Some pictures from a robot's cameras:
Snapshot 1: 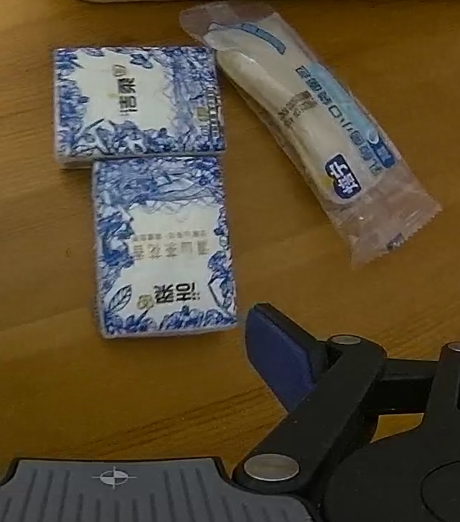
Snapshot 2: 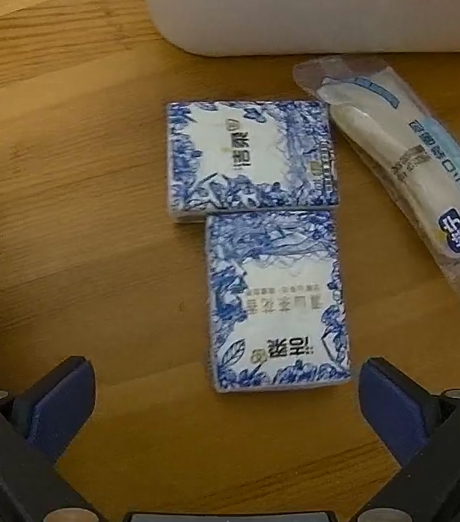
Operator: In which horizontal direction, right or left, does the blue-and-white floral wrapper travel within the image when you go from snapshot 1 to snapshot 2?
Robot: Right.
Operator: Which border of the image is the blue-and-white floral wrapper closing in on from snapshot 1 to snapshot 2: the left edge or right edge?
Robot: Right edge.
